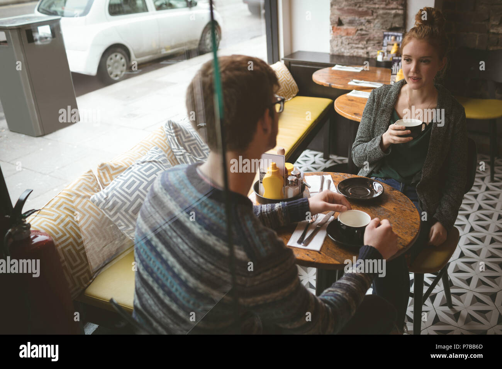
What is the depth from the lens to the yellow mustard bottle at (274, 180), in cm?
156.7
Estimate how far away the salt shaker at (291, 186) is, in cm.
160.4
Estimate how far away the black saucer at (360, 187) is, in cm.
169.1
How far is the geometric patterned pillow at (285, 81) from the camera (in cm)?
392.6
